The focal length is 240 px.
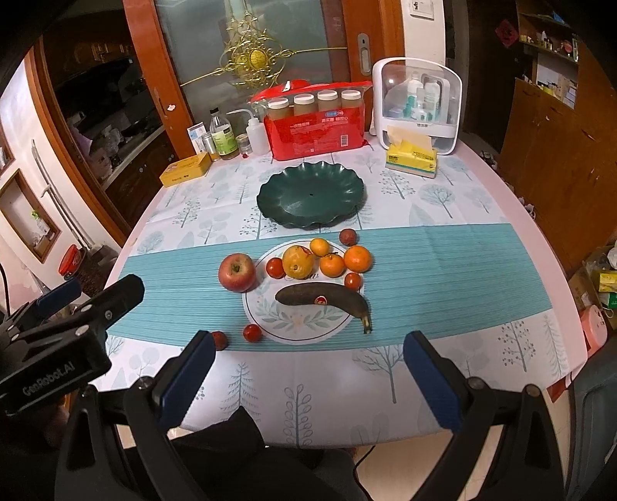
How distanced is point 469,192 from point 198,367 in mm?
653

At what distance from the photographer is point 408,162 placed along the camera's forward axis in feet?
1.743

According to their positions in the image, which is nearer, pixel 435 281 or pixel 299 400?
pixel 299 400

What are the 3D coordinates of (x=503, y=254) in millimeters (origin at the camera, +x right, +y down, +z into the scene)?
(401, -22, 364)

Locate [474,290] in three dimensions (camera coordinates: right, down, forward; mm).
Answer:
(288, 44, 336)

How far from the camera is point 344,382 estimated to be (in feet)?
0.955

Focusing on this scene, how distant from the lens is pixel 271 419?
0.886 ft

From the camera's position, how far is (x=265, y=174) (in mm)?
634

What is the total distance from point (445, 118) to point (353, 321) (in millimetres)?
630

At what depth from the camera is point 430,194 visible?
49.4 cm

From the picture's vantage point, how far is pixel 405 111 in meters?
0.540

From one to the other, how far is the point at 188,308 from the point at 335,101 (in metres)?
0.618

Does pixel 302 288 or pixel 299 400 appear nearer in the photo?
pixel 299 400

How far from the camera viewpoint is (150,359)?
339mm

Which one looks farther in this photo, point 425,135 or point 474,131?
point 474,131

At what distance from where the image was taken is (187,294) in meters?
0.417

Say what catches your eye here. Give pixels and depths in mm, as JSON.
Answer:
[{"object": "small red fruit", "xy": [220, 340], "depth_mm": 332}, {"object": "blackened banana", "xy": [324, 301], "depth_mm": 347}, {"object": "red apple", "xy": [236, 272], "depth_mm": 369}, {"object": "white floral plate", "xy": [297, 328], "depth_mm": 350}, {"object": "empty dark green scalloped plate", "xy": [311, 197], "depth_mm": 527}, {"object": "yellow-orange fruit", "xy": [298, 262], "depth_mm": 372}]

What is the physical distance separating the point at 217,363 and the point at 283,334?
117mm
